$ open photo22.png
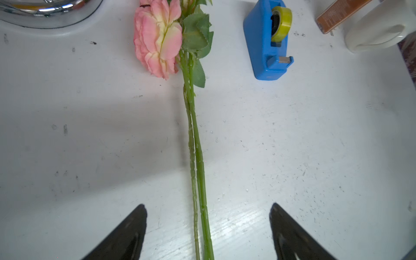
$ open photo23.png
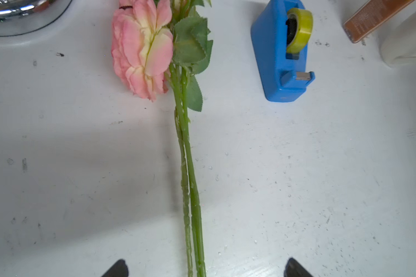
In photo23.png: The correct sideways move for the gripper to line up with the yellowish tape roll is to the right.
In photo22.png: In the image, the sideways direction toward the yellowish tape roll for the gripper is right.
